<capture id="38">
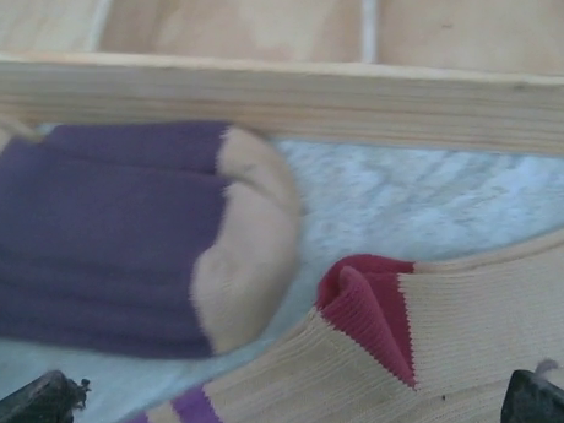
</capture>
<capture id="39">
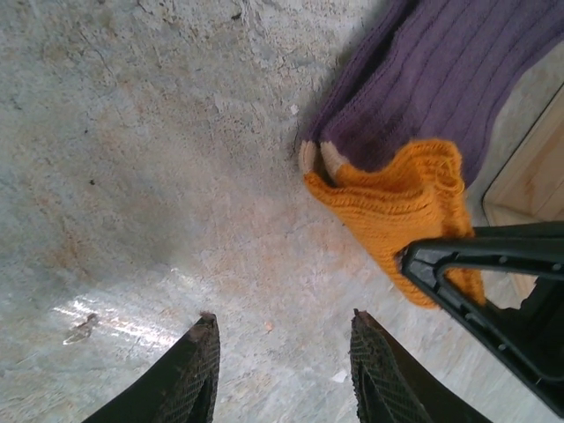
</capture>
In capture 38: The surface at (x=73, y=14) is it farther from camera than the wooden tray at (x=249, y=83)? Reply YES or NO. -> YES
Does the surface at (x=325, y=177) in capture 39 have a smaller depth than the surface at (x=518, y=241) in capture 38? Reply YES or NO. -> YES
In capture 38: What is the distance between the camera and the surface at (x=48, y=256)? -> 199 millimeters
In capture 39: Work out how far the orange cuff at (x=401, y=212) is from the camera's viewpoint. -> 106 millimeters
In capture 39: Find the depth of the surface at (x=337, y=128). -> 121 millimeters
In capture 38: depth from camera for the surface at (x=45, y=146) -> 208 millimeters
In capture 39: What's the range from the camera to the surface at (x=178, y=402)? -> 62 millimeters
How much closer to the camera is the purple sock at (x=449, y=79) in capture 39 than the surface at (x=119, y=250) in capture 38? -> 51 millimeters
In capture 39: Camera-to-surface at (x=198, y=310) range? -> 120 millimeters
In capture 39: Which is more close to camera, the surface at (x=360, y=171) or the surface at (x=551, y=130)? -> the surface at (x=360, y=171)
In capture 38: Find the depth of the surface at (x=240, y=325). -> 184 millimeters
